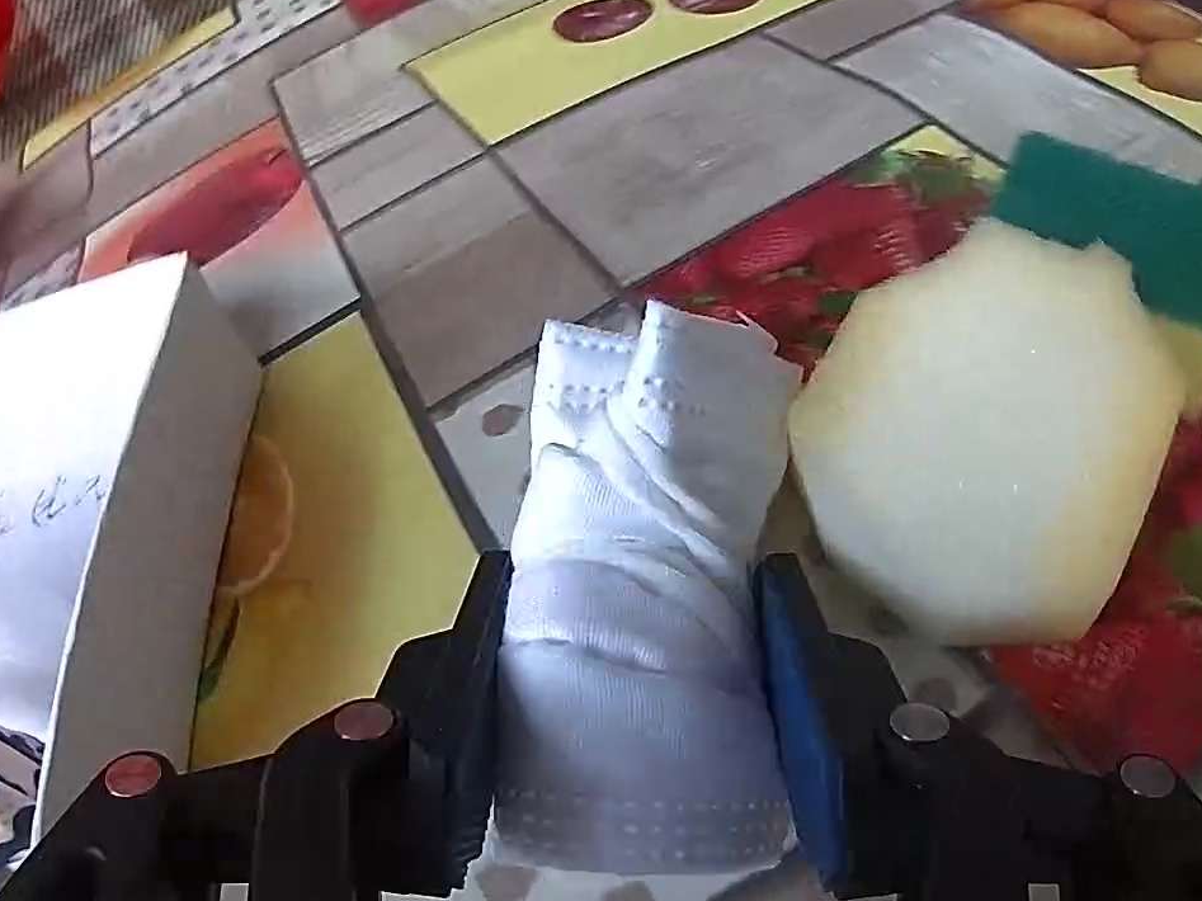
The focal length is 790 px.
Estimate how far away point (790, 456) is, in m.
0.122
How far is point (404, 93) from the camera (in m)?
0.272
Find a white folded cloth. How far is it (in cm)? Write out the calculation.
Location: (646, 476)
Endpoints: (510, 587), (752, 591)
Apparent size = √((752 - 510)² + (591 - 587)²) = 242 px
Actual size ≈ 3.4 cm
Depth = focal length · actual size / apparent size = 790 · 3.4 / 242 = 11.1 cm
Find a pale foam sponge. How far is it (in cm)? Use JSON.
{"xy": [989, 438], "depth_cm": 10.6}
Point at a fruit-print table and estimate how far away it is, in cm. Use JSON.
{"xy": [646, 133], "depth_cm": 22.2}
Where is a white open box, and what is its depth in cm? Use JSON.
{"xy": [164, 374], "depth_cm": 13.9}
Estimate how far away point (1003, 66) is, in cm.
21.1
